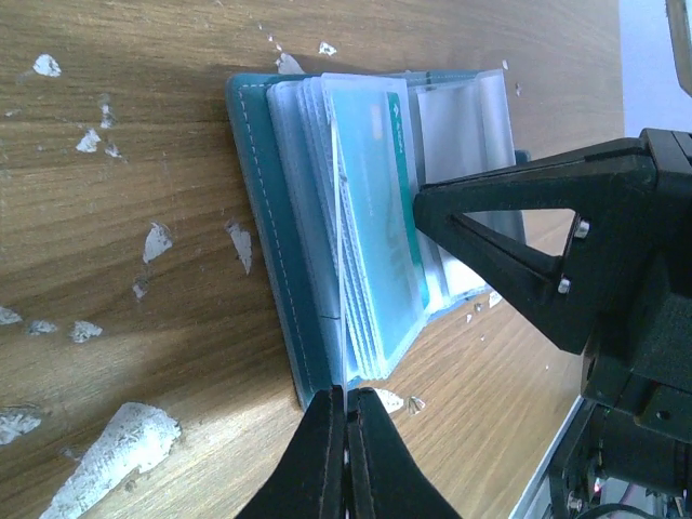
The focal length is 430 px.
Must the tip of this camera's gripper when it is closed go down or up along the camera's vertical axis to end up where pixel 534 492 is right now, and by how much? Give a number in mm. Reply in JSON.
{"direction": "down", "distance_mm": 126}

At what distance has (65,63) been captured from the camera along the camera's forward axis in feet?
0.290

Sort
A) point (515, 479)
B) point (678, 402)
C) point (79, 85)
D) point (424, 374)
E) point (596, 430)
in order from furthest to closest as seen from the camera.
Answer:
point (596, 430) → point (515, 479) → point (424, 374) → point (678, 402) → point (79, 85)

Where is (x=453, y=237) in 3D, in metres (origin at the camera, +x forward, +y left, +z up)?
(0.165, -0.042, 0.010)

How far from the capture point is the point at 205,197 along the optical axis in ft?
0.368

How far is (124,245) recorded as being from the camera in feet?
0.319

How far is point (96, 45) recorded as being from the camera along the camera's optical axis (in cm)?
9.3

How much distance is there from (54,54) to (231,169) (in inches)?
1.79

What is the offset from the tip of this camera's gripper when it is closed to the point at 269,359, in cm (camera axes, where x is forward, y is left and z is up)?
(3.3, 2.3, 0.5)

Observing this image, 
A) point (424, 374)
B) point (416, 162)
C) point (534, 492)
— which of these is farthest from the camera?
point (534, 492)

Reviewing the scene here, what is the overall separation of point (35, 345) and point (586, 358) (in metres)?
0.152

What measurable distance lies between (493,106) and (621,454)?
32.1cm

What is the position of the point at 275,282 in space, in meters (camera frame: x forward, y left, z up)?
(0.123, 0.020, -0.005)

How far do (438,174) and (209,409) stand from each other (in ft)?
0.414

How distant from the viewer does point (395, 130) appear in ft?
0.499

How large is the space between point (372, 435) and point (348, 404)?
15 mm

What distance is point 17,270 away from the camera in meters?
0.083

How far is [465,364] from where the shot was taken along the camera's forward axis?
0.713 ft

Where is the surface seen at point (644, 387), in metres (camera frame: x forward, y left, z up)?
(0.117, -0.084, -0.034)

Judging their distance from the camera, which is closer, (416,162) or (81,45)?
(81,45)

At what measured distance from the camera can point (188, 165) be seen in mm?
108

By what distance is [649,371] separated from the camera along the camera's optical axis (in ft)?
0.363

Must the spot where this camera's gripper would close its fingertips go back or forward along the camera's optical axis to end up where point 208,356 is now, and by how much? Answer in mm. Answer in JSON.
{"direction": "forward", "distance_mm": 18}

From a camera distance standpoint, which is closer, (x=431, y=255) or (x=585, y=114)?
(x=431, y=255)

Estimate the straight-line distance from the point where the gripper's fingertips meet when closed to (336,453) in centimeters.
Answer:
2.5

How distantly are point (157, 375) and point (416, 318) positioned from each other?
3.67 inches

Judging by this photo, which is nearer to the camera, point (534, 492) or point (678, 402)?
point (678, 402)
